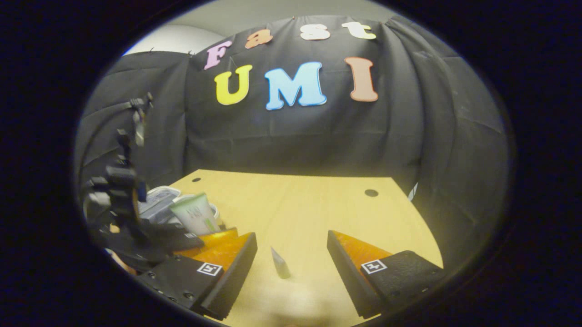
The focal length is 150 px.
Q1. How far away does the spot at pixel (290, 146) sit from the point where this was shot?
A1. 750 millimetres

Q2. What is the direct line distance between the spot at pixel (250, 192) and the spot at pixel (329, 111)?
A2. 544 millimetres

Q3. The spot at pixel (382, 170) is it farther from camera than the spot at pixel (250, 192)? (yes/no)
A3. Yes

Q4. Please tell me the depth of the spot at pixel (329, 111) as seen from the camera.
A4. 629 millimetres

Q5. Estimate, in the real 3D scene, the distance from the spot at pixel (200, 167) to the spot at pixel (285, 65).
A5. 1030 millimetres

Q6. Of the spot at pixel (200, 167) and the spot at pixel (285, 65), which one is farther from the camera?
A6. The spot at pixel (200, 167)

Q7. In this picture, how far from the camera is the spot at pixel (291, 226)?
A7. 351 millimetres

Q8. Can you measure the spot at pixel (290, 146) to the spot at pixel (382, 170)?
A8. 505 millimetres

